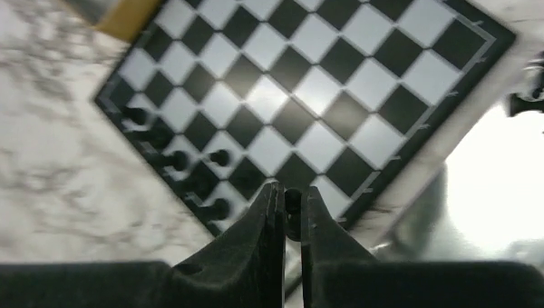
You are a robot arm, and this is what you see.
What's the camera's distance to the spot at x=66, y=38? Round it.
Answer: Close to 0.46 meters.
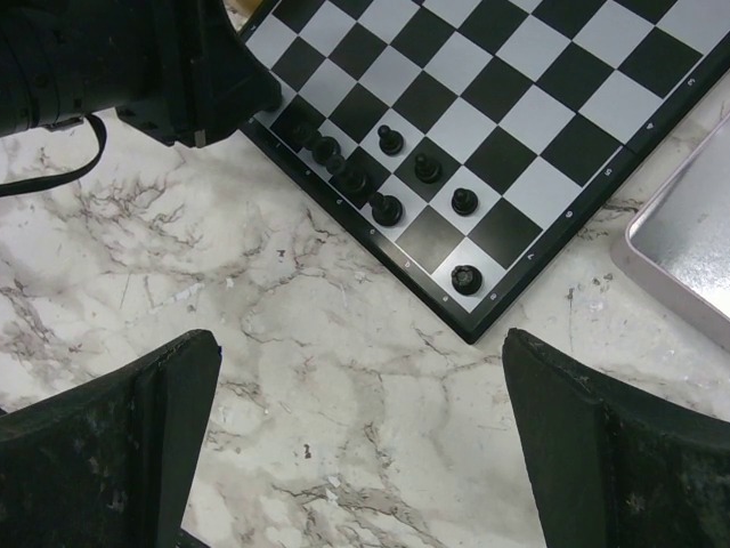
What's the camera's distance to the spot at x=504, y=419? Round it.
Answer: Close to 0.29 meters.
